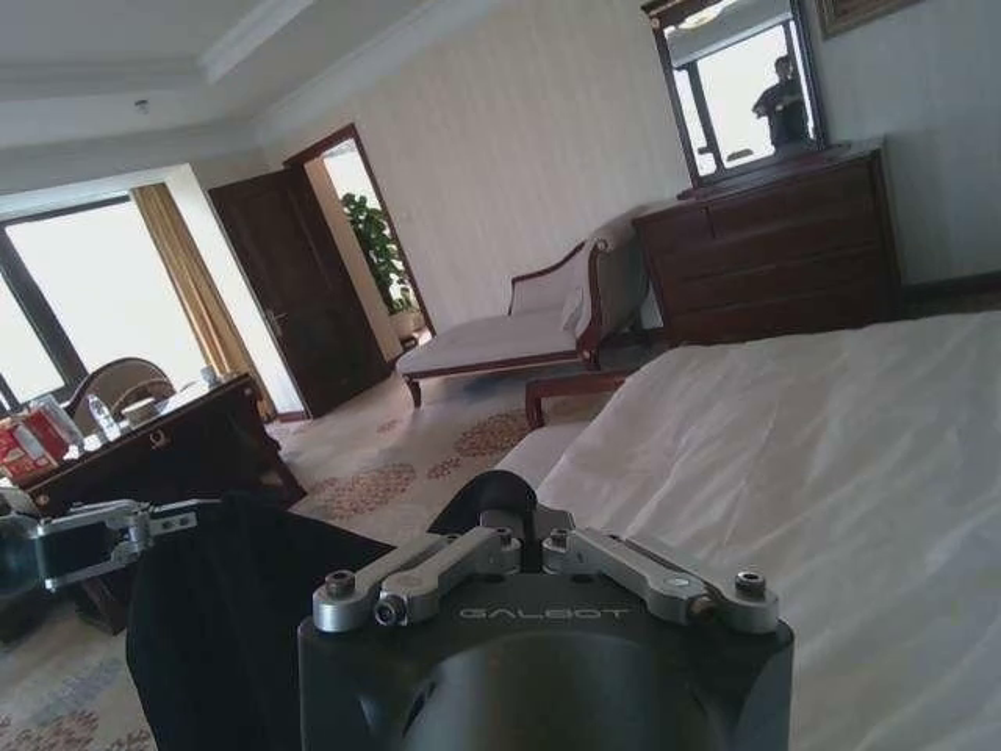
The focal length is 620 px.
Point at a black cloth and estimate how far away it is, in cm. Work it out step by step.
Location: (787, 124)
Opposite edges: (773, 86), (792, 142)
Size in the image = sqrt((792 - 773)^2 + (142 - 86)^2) = 59 px
True size: about 29.2 cm
Depth = focal length * true size / size in the image = 620 * 29.2 / 59 = 306.8 cm
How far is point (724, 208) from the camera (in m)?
2.978
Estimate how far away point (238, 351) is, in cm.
521.0
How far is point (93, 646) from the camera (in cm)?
278.4
